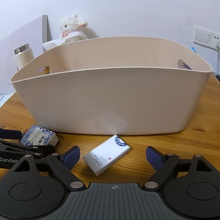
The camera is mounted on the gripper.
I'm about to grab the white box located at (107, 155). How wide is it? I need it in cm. 3 centimetres.
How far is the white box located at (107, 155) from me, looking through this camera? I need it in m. 0.16 metres.
